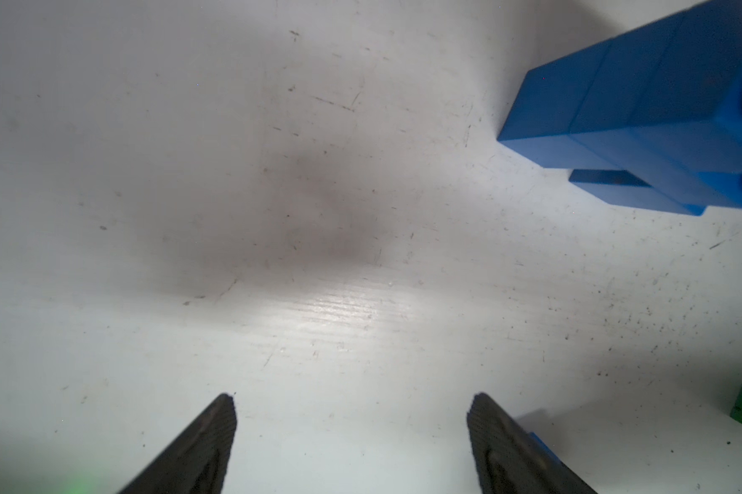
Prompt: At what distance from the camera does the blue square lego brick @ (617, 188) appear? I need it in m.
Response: Roughly 0.127 meters

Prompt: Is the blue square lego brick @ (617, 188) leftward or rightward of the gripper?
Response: Right

